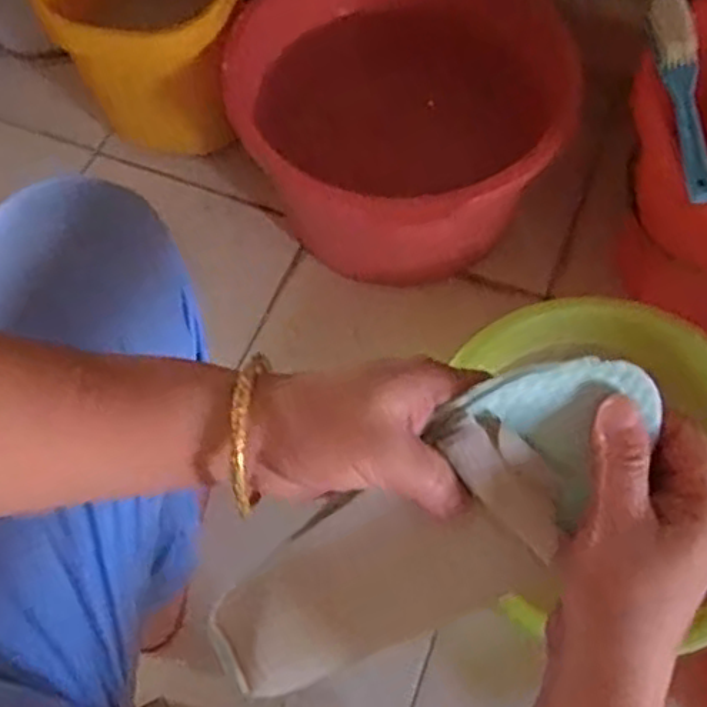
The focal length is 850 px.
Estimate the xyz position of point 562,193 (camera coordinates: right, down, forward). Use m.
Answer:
(0.258, -0.198, 1.030)

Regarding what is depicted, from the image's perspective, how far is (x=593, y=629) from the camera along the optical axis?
32.0 cm

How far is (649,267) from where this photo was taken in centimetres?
94.6

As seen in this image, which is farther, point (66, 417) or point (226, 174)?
point (226, 174)

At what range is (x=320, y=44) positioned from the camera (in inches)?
43.08

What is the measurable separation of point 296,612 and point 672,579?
158 millimetres

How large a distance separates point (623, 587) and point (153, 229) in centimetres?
35.7

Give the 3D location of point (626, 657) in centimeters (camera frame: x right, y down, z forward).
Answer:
(10.0, 11.2, 31.0)

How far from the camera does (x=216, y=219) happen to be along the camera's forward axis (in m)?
1.08

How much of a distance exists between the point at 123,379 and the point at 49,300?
0.661 ft

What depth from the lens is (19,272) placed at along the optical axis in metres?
0.52

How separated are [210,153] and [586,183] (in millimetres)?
463

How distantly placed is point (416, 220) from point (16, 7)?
0.69 meters

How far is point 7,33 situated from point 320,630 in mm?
1074

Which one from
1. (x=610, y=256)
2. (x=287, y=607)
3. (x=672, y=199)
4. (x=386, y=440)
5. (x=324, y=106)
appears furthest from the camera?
(x=324, y=106)

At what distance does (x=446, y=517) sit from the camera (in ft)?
1.15

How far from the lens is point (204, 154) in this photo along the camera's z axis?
1.05 m

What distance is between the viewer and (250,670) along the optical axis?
37.9 centimetres

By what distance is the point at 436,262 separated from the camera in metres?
0.94

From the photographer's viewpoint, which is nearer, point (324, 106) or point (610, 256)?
point (610, 256)

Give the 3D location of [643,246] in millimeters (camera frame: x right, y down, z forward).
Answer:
(333, -123, 954)

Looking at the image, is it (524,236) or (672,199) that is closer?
(672,199)

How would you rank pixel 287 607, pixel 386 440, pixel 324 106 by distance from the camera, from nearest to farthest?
pixel 386 440 < pixel 287 607 < pixel 324 106
